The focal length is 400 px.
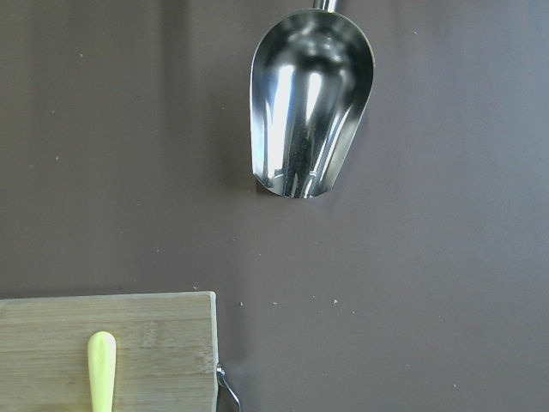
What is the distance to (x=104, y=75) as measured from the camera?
36.1 centimetres

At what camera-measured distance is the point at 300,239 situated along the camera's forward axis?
1.140 feet

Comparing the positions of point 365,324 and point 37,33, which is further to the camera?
point 37,33

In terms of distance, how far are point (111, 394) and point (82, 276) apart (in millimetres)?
102

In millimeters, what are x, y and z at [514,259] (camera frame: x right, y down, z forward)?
(206, 47, 341)

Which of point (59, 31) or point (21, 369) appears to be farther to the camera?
point (59, 31)

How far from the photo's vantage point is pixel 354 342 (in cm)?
34.1

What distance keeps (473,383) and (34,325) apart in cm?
37.4

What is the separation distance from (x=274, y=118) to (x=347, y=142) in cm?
6.4

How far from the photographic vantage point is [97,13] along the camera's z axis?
0.364 meters

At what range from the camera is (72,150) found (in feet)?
1.173

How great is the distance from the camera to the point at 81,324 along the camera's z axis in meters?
0.333

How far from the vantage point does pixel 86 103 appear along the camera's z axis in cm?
36.0

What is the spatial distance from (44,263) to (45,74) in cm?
17.3

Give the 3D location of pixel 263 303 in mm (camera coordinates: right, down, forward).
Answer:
(-10, 86, 345)

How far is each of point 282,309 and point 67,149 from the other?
24.0 cm

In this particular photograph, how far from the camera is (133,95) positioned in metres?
0.359

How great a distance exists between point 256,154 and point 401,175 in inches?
5.04

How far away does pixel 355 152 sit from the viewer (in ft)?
1.150

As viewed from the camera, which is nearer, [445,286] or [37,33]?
[445,286]

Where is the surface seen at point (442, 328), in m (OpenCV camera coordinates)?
(0.143, 0.106, 0.339)
